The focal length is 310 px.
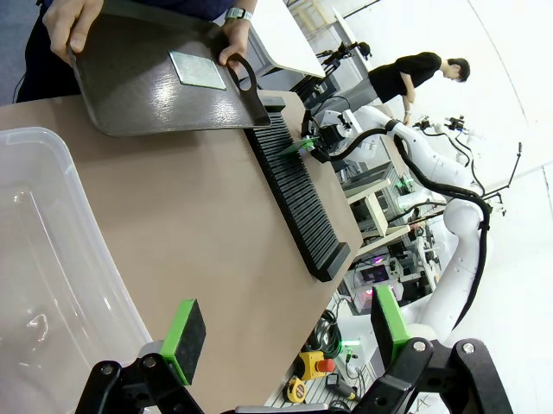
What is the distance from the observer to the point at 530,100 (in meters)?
2.401

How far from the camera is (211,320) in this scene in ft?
1.525

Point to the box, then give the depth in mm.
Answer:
(52,285), 289 mm

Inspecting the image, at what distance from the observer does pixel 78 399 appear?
10.22 inches

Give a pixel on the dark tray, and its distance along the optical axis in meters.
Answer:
(165, 82), 0.458 meters

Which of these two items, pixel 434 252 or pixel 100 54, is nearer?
pixel 100 54

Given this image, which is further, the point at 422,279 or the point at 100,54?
the point at 422,279

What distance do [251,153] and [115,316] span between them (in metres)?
0.504

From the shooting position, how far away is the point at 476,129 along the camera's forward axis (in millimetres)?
2813

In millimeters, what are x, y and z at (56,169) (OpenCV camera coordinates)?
(-229, -44, 268)

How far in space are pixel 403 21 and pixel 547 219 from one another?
2754 mm

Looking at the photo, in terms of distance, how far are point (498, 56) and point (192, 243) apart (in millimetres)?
3587

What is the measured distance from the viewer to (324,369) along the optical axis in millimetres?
748

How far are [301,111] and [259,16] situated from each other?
57.3 cm

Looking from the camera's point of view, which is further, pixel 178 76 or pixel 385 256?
pixel 385 256

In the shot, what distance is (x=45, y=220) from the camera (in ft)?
0.992

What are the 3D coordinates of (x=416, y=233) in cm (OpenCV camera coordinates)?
(118.5, 18.4, 247.6)

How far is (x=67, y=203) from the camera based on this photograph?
0.278 metres

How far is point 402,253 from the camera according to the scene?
106.18 inches
